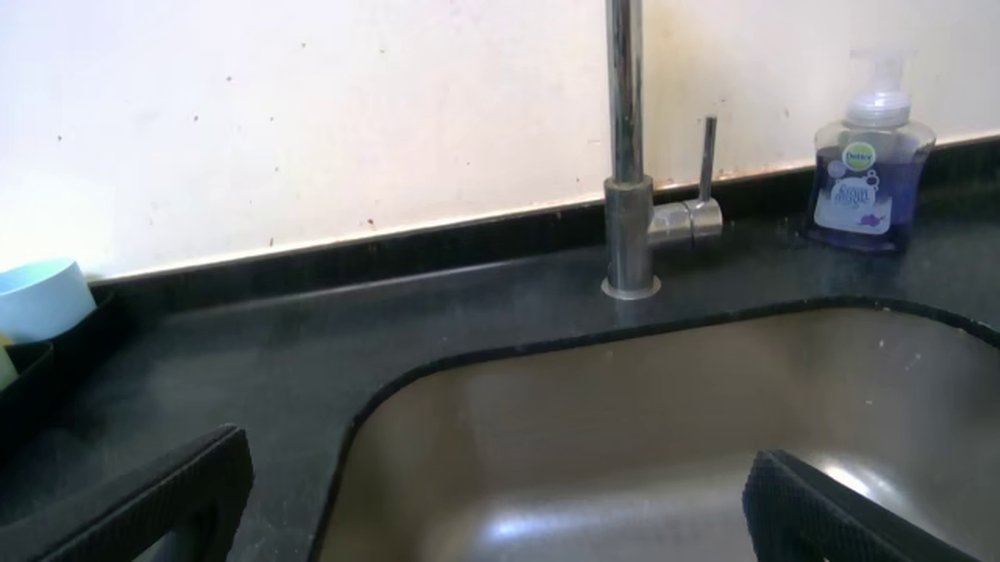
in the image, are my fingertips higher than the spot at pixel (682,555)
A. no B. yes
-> B.
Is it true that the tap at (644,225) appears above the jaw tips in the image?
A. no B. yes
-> B.
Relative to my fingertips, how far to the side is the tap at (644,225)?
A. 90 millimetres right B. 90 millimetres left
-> A.
